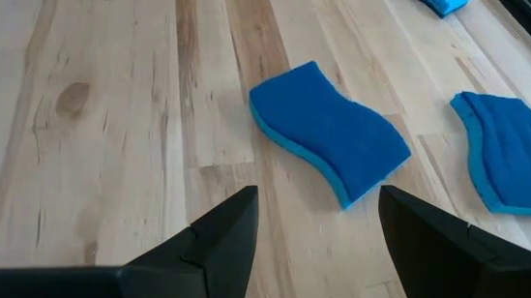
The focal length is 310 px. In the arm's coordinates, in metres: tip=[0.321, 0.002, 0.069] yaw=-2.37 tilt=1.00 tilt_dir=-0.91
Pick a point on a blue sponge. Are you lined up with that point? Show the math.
Blue sponge: at (332, 132)
Going straight down, the gripper lands at: (290, 260)
Error right in the image ≈ 0.025 m
Error up in the image ≈ 0.082 m
Image right, in the arm's axes = (cos(yaw), sin(yaw)) = (cos(-2.37), sin(-2.37)) = (-0.717, -0.697)
Image up, in the arm's axes = (-sin(yaw), cos(yaw)) = (0.697, -0.717)
Move = error right · image right + error up · image up = 0.025 · (-0.717, -0.697) + 0.082 · (0.697, -0.717) = (0.039, -0.076) m
Goal = tip + move = (0.321, 0.002) + (0.039, -0.076) = (0.360, -0.074) m
Distance to move = √(0.039² + (-0.076)²) = 0.085 m
Lined up (within 0.02 m)? 0.085 ≥ 0.02, so no
